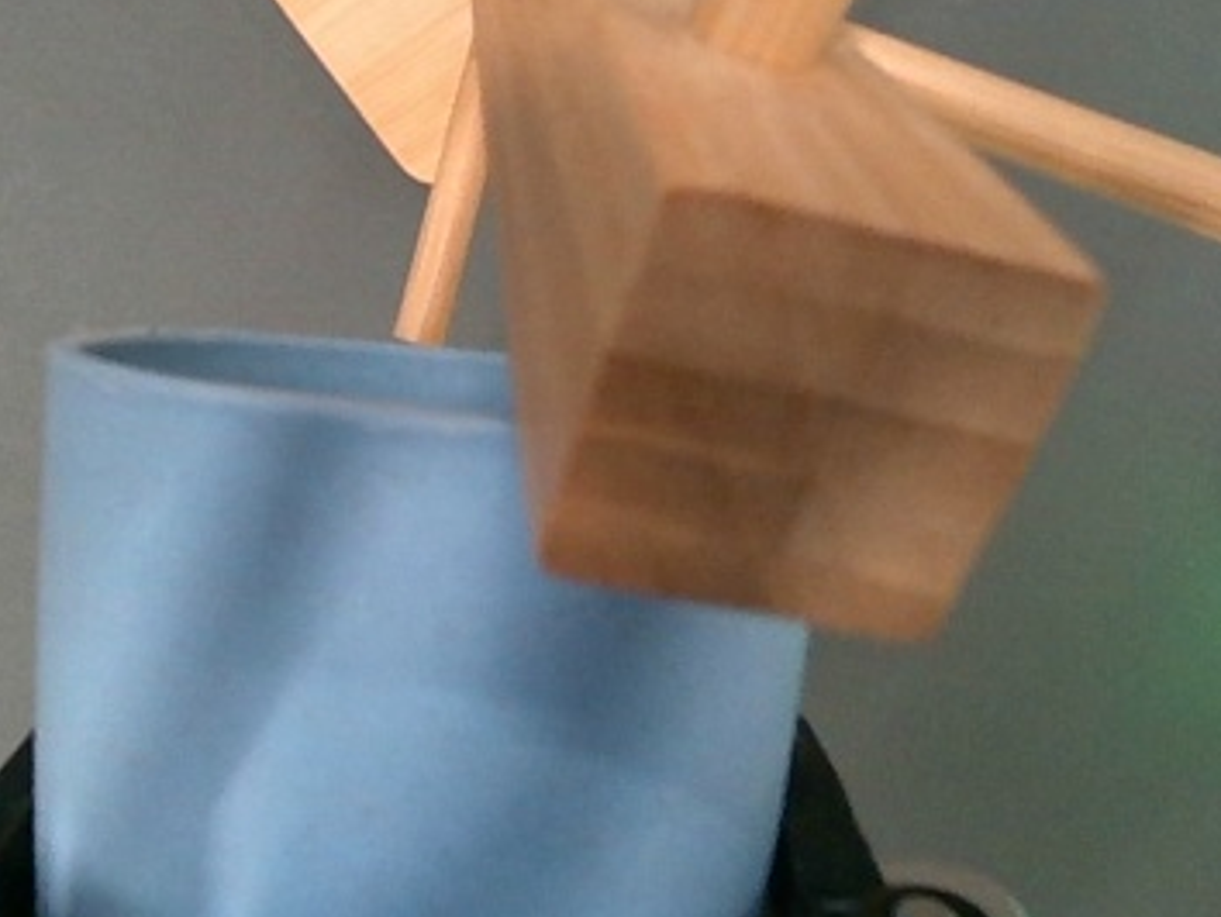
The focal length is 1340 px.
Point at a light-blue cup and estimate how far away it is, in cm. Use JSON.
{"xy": [408, 811], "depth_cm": 9.8}
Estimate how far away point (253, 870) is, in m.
0.100
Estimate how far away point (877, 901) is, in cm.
11.2
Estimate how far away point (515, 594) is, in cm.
9.4
